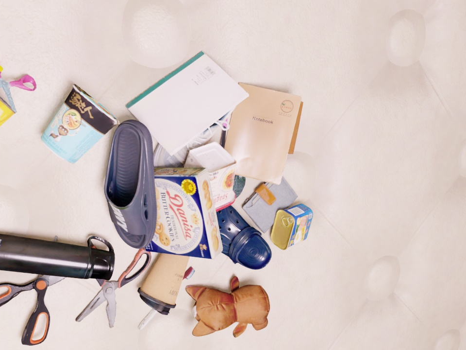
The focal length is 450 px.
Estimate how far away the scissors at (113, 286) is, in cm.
98.2
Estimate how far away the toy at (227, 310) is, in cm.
108.1
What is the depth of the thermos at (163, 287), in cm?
99.8
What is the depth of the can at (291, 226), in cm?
111.9
